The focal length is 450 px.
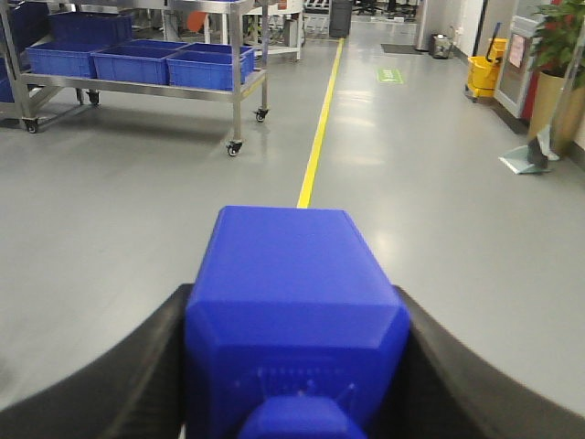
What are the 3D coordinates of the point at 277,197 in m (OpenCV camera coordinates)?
(-0.085, -0.039, 2.356)

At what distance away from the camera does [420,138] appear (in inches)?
127.73

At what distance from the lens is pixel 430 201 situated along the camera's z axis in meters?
2.390

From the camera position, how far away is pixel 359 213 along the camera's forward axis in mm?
2244

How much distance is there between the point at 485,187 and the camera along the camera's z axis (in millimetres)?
2575

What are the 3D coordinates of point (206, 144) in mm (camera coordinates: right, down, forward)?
(-567, -387, 2933)

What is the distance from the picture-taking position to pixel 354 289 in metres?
0.102

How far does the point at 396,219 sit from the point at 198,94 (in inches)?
53.45

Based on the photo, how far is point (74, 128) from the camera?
3081 millimetres

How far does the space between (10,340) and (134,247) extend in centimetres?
57.7

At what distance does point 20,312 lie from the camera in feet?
5.019

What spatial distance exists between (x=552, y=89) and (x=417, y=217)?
1410 millimetres

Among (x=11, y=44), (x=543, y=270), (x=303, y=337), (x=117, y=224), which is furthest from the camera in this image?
(x=11, y=44)

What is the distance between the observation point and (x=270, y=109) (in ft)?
12.054

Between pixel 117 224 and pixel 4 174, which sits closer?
pixel 117 224

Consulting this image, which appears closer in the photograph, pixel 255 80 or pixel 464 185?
pixel 464 185

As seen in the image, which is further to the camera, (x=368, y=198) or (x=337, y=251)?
(x=368, y=198)

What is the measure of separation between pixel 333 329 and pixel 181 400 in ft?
0.115

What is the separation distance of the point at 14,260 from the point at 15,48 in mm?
1706

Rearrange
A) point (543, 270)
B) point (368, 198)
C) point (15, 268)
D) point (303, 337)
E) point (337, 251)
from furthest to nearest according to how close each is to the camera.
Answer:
1. point (368, 198)
2. point (543, 270)
3. point (15, 268)
4. point (337, 251)
5. point (303, 337)

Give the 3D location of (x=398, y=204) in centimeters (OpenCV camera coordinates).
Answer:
(54.0, -0.1, 235.3)

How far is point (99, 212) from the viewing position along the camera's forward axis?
83.91 inches
